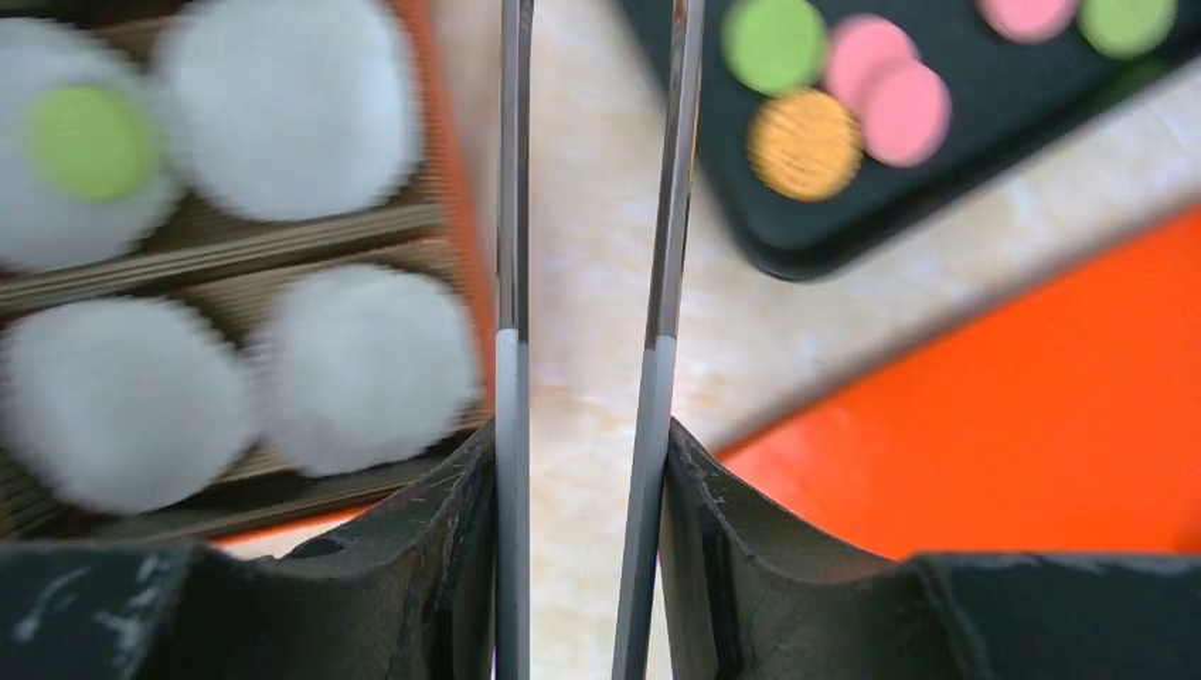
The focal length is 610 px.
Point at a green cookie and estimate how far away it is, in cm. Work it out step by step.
Position in the image: (773, 29)
Edges: (723, 47), (826, 47)
Size in the image = 826 - 723 = 103 px
True size ≈ 4.8 cm
Distance = focal length × true size / size in the image = 610 × 4.8 / 103 = 28.4 cm
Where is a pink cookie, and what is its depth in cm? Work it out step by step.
Position in the image: (907, 95)
Edges: (905, 63), (905, 166)
Size in the image = 166 - 63 = 103 px
True size ≈ 4.6 cm
Distance = focal length × true size / size in the image = 610 × 4.6 / 103 = 27.2 cm
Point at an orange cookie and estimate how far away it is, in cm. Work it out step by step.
Position in the image: (802, 135)
Edges: (749, 160), (858, 133)
Size in the image = √((858 - 749)² + (160 - 133)²) = 112 px
True size ≈ 5.2 cm
Distance = focal length × true size / size in the image = 610 × 5.2 / 112 = 28.3 cm
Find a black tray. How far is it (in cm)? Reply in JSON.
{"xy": [1027, 88], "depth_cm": 30.0}
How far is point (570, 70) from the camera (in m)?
0.27
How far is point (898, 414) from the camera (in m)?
0.31
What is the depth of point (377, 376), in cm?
26.2
